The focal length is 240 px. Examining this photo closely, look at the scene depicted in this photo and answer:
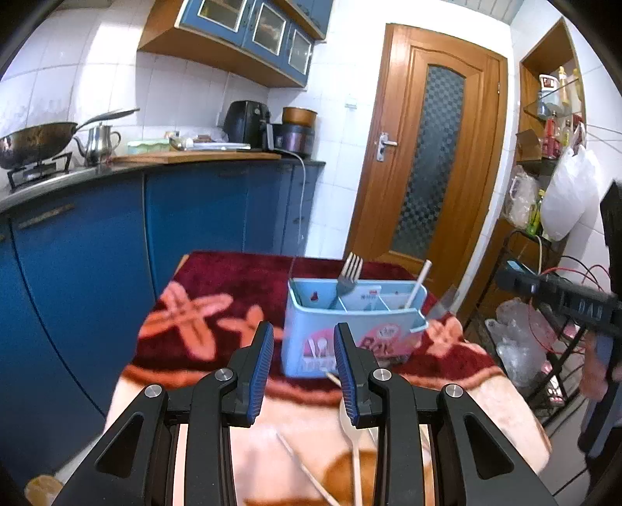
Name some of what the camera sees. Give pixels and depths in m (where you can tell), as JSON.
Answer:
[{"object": "wok", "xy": [34, 136]}, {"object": "light blue utensil caddy", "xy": [350, 331]}, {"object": "metal fork", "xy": [348, 274], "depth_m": 0.294}, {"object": "wooden door", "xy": [432, 156], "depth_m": 1.180}, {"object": "white spoon", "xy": [352, 432]}, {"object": "white stick-like utensil", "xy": [416, 286], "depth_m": 0.316}]

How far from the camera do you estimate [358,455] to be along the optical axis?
0.18 metres

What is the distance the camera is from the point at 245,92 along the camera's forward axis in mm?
1229

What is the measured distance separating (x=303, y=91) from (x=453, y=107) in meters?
1.00

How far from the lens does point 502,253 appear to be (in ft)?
1.77

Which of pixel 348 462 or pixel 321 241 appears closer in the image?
pixel 348 462

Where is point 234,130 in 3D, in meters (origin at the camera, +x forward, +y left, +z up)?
(1.034, 0.358, 0.680)

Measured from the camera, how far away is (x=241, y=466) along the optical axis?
0.525ft

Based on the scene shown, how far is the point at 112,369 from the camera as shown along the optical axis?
20.09 inches

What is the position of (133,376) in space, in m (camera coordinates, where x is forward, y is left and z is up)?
(0.210, 0.206, -0.132)

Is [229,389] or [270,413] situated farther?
[270,413]

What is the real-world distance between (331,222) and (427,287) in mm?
807

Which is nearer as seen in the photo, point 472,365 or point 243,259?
point 472,365

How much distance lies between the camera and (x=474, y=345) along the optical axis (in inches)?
14.03

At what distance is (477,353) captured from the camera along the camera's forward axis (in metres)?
0.33

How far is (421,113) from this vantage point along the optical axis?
42.59 inches

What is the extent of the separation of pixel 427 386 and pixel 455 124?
146.7 centimetres

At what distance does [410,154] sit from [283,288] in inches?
48.40
